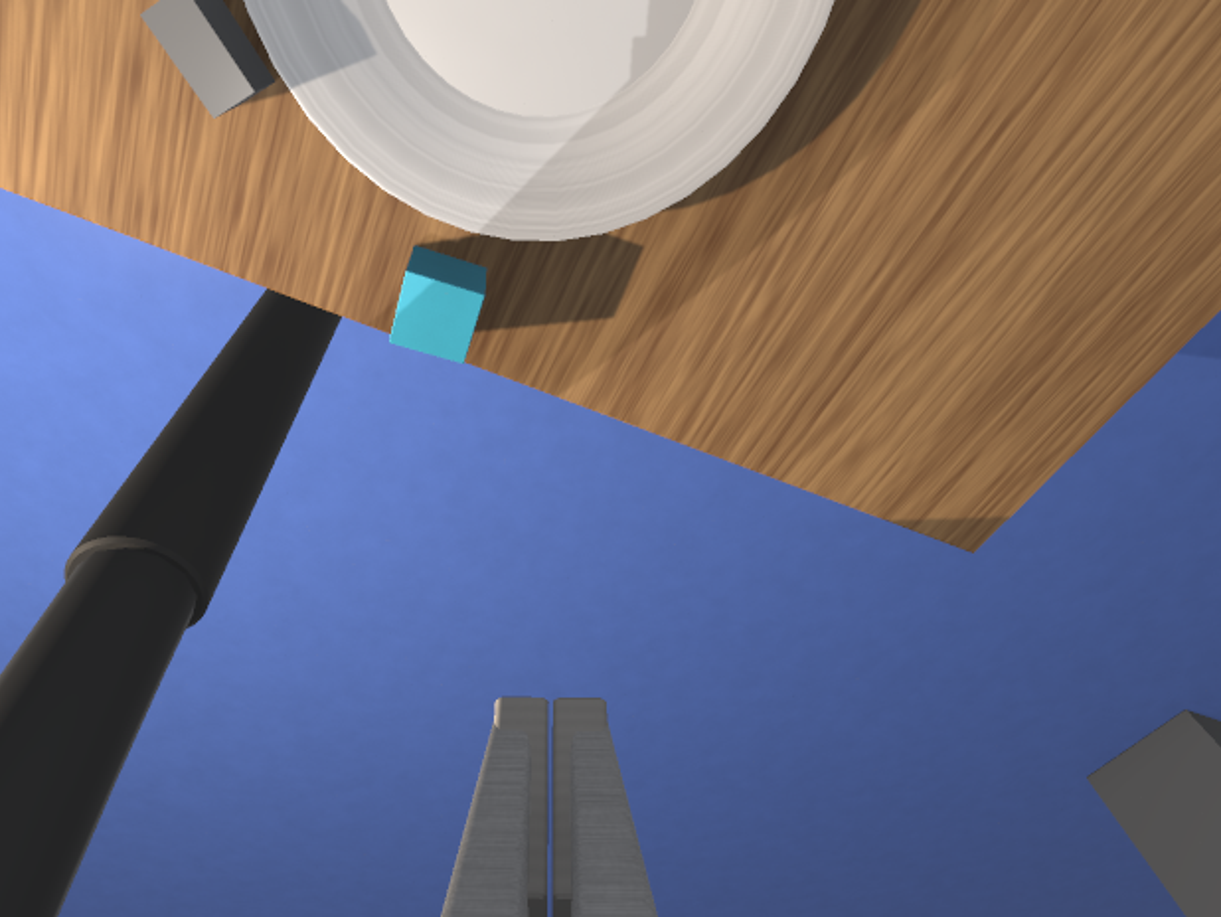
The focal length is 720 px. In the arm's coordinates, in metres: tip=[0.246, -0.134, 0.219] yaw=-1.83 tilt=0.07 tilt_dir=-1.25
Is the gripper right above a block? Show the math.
Block: pixel (439, 305)
Where the gripper would land: (519, 226)
Error right in the image ≈ -0.040 m
Error up in the image ≈ -0.032 m
Image right, in the arm's axes = (cos(yaw), sin(yaw)) = (cos(-1.83), sin(-1.83)) = (-0.256, -0.967)
Image up, in the arm's axes = (-sin(yaw), cos(yaw)) = (0.967, -0.256)
Move = error right · image right + error up · image up = -0.040 · (-0.256, -0.967) + (-0.032) · (0.967, -0.256) = (-0.021, 0.047) m
Goal = tip + move = (0.246, -0.134) + (-0.021, 0.047) = (0.225, -0.087) m
Length of the move = √((-0.021)² + 0.047²) = 0.051 m
Lined up (within 0.02 m)? 0.051 ≥ 0.02, so no
